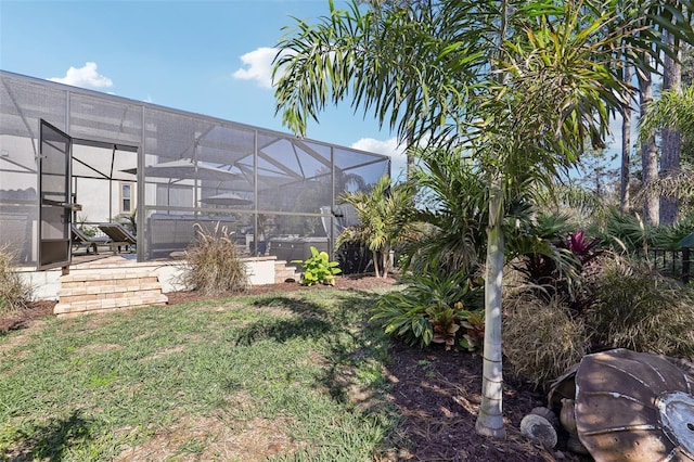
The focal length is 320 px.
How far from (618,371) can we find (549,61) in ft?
5.62

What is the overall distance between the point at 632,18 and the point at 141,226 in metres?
6.71

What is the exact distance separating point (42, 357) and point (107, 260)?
390 cm

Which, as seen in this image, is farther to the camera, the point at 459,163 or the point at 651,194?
the point at 651,194

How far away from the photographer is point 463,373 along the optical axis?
272 cm

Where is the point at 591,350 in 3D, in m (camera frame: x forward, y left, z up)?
(2.49, -1.89, -0.93)

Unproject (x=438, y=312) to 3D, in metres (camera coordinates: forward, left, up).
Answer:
(3.28, -0.93, -0.83)

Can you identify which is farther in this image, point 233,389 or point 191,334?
point 191,334

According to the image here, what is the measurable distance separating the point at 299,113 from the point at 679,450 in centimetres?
303

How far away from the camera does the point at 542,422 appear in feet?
6.25

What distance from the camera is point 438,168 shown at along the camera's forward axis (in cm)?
303

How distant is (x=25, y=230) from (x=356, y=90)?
560 centimetres

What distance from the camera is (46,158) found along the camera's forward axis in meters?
4.71

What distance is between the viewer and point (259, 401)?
7.43 feet

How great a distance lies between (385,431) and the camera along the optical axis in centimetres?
195

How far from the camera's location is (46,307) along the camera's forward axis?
15.7 feet

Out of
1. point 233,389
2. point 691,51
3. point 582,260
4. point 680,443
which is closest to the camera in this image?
point 680,443

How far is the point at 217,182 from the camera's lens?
6.72 meters

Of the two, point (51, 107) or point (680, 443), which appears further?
point (51, 107)

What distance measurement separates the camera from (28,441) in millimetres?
1823

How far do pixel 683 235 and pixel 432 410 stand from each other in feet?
13.7

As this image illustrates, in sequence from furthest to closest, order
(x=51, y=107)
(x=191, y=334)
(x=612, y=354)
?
(x=51, y=107), (x=191, y=334), (x=612, y=354)

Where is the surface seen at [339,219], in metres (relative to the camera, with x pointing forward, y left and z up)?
(8.70, 0.19, 0.31)
